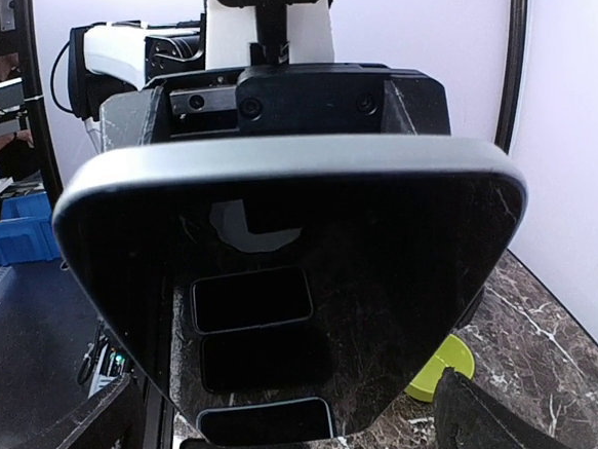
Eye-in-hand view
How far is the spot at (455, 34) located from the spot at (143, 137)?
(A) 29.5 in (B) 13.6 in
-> (A)
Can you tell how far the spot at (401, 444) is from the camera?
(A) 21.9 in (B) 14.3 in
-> (B)
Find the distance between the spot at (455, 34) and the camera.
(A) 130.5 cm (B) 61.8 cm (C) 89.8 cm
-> (B)
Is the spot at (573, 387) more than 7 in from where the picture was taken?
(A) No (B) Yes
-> (B)
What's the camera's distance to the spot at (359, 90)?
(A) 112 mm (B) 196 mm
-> (A)
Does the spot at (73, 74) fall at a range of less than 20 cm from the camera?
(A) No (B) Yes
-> (A)
